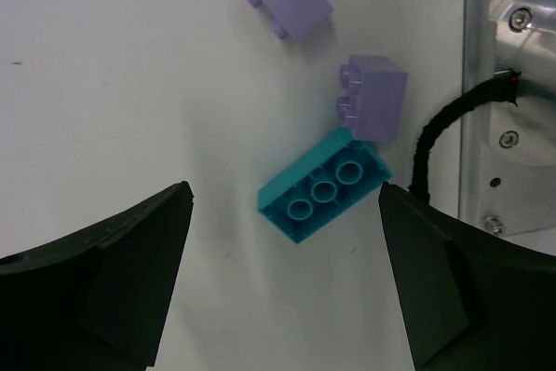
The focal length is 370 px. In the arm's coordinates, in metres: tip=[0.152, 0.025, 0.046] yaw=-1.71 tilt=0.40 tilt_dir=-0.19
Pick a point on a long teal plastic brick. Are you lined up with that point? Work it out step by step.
Long teal plastic brick: pixel (338, 172)
Where the gripper would land: (286, 140)
Gap right in the image ≈ 0.025 m
Gap up in the image ≈ -0.009 m
Image right, in the arm's axes = (cos(yaw), sin(yaw)) = (cos(-1.71), sin(-1.71)) = (-0.139, -0.990)
Image up, in the arm's axes = (-sin(yaw), cos(yaw)) = (0.990, -0.139)
Move = gap right × image right + gap up × image up = 0.025 × (-0.139, -0.990) + (-0.009) × (0.990, -0.139) = (-0.012, -0.023) m
Target = tip + move = (0.152, 0.025) + (-0.012, -0.023) = (0.140, 0.002) m
Length of the move = √((-0.012)² + (-0.023)²) = 0.026 m
Lined up (within 0.02 m)? 0.026 ≥ 0.02, so no
